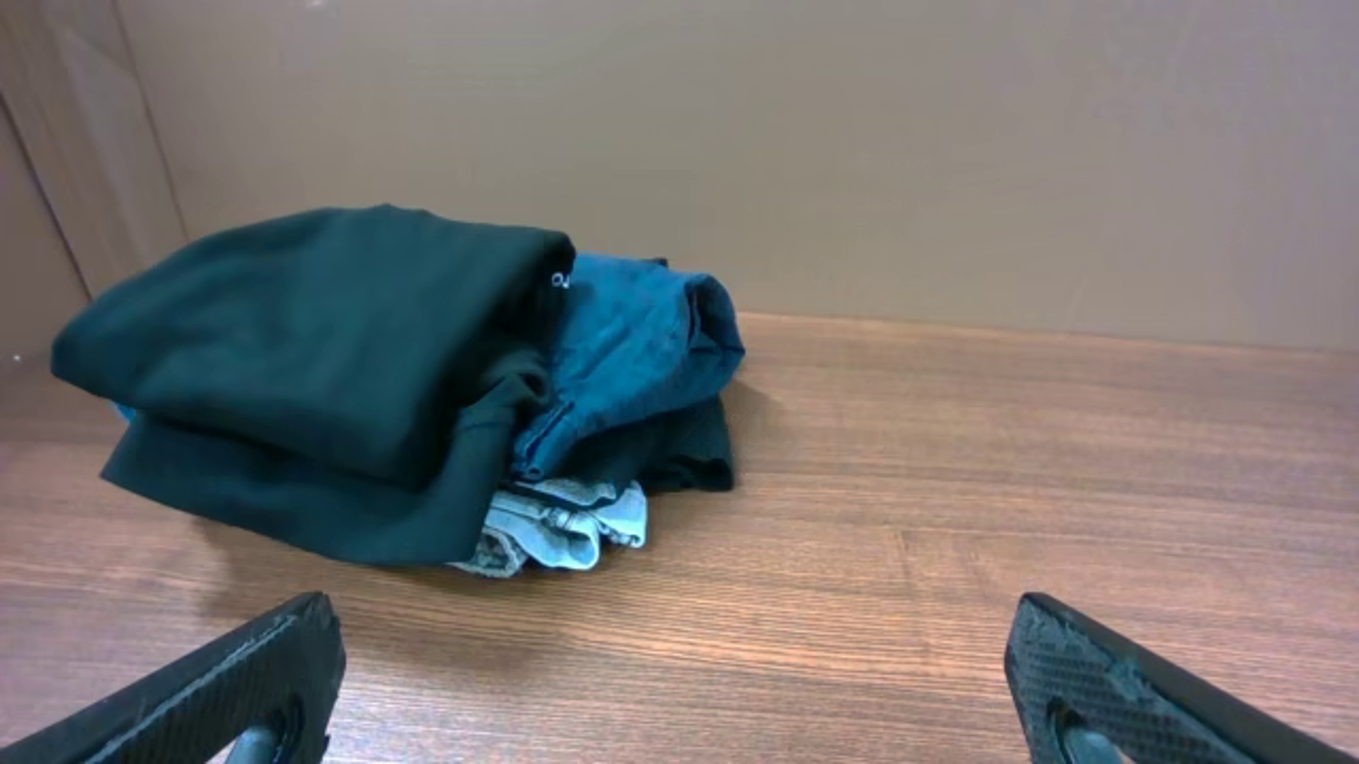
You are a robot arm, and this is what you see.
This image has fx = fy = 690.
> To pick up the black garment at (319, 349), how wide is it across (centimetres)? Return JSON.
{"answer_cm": 21.4}
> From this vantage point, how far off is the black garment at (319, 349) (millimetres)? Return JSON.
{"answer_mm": 308}
